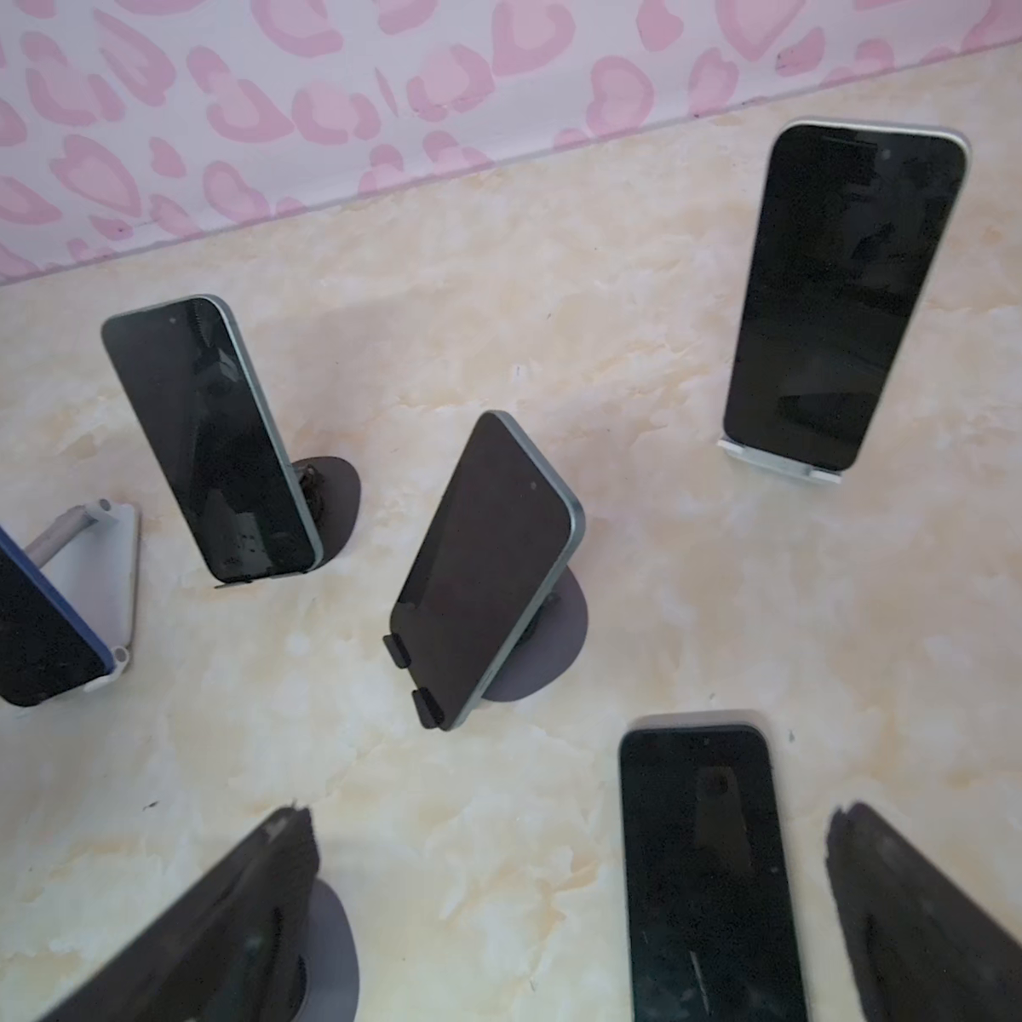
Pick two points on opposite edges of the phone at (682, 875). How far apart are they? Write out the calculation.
Real size ≈ 6.9 cm
Edges: (626, 879), (786, 870)
Apparent size = √((786 - 626)² + (879 - 870)²) = 160 px
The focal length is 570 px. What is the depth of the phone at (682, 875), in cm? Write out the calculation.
Distance from the camera = focal length × real size / apparent size = 570 × 6.9 / 160 = 24.6 cm
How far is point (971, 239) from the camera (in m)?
0.361
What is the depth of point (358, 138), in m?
0.515
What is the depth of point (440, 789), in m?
0.298
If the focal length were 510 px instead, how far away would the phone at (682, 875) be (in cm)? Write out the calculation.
Distance from the camera = focal length × real size / apparent size = 510 × 6.9 / 160 = 22.0 cm
